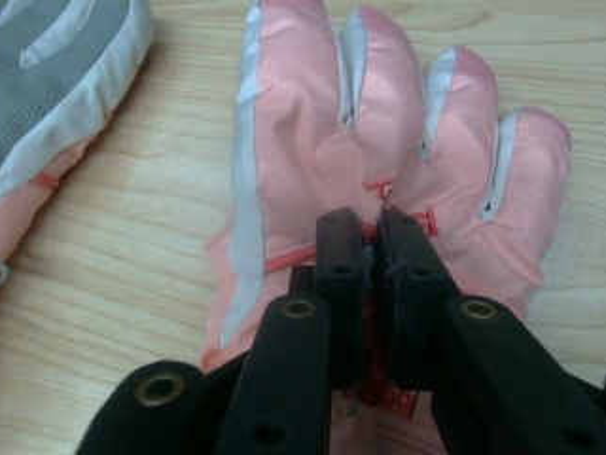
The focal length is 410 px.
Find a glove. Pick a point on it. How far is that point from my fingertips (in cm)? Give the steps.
Where the fingertips would meet: at (355, 251), depth ≈ 11.2 cm
Glove: at (330, 99), depth ≈ 10.4 cm
Ahead = object depth - fingertip depth = 10.4 - 11.2 = -0.8 cm
Right of the fingertips ≈ -0.7 cm
Down from the fingertips ≈ -3.9 cm
Distance = √(ahead² + right² + down²) = √((-0.8)² + (-0.7)² + (-3.9)²) = 4.0 cm
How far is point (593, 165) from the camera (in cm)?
14.8
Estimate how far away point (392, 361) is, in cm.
8.0
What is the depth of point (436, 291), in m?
0.075
